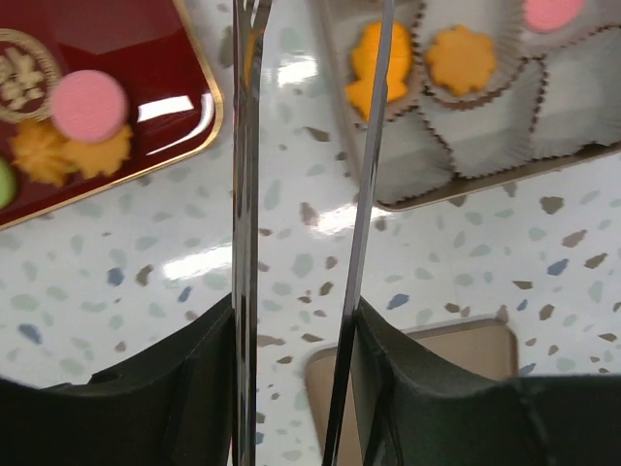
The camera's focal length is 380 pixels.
Query: If the pink cookie at (89, 101) were pushed toward the right edge of the photo, would it get horizontally farther from the flower-shaped orange cookie at (462, 57)?
A: no
B: yes
Result: A: no
Query: Seen from the camera, is the motion right or left when the hand shifts sideways from where the flower-shaped orange cookie at (462, 57) is to where the pink cookie at (89, 101) is?
A: right
B: left
Result: B: left
